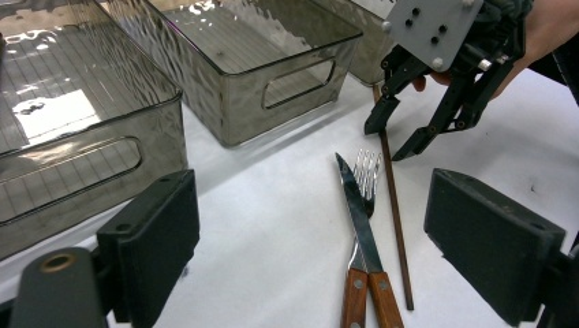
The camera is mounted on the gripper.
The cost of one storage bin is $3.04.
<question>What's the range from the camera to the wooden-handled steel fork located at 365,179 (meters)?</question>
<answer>0.263 metres.</answer>
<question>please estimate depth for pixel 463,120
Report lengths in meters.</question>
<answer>0.227 metres.</answer>
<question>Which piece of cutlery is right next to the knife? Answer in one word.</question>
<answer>Fork</answer>
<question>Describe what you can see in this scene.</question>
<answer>A knife and a fork with wooden handles lie crossed on a white surface, beside a thin brown stick. Clear grey-tinted plastic bins stand behind them. A black mechanical gripper, with a person's hand behind it, reaches in from the upper right, and dark gripper jaws frame the bottom of the view.</answer>
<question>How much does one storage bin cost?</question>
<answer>One storage bin costs $3.04.</answer>
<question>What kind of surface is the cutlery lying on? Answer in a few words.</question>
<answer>A flat white surface</answer>
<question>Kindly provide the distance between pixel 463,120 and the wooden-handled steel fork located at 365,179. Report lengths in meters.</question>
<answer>0.089 metres.</answer>
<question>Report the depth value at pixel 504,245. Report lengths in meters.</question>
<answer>0.069 metres.</answer>
